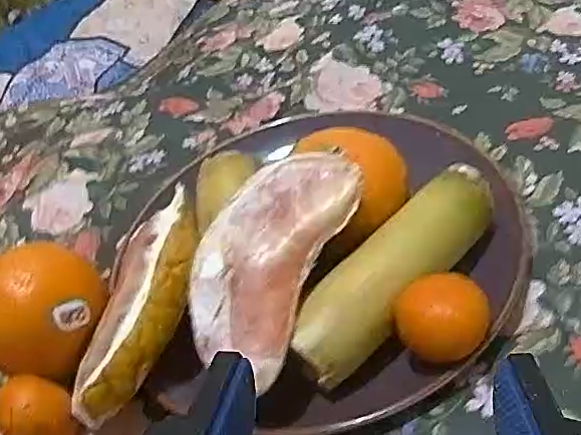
> Tell me how wide the mandarin is.
I'd put it at 3 centimetres.
> Where along the depth axis is the pale green-yellow long fruit, counting from the camera?
Its depth is about 24 centimetres.
> What distance is the mandarin from the camera at?
Roughly 22 centimetres from the viewpoint.
